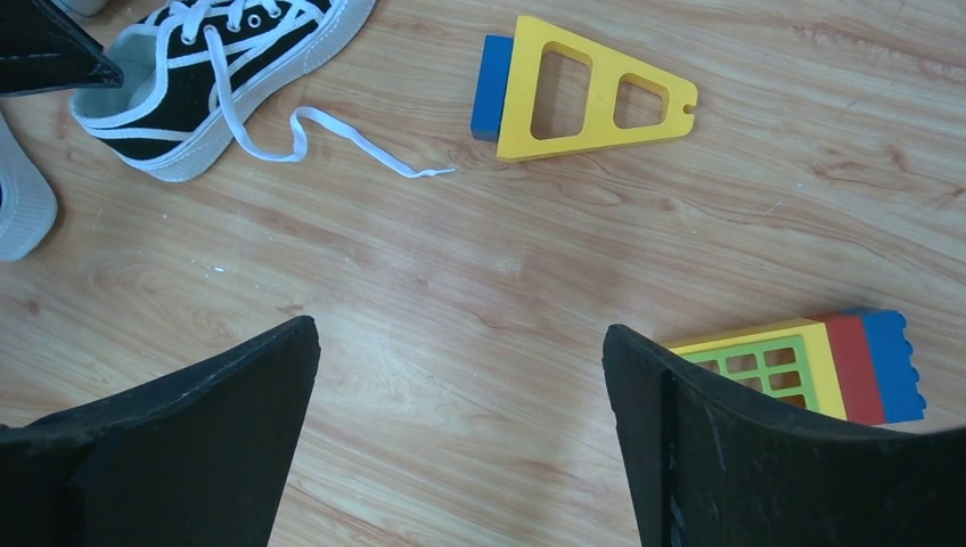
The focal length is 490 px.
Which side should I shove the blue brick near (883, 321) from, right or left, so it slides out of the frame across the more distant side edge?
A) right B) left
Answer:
A)
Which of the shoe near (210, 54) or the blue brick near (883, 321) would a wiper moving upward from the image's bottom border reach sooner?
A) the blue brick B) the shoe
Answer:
A)
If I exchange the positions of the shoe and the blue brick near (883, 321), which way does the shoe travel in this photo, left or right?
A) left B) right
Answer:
B)
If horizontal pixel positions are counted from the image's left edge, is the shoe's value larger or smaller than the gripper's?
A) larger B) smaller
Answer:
B)
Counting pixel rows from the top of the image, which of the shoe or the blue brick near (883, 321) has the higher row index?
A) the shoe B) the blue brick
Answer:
B)
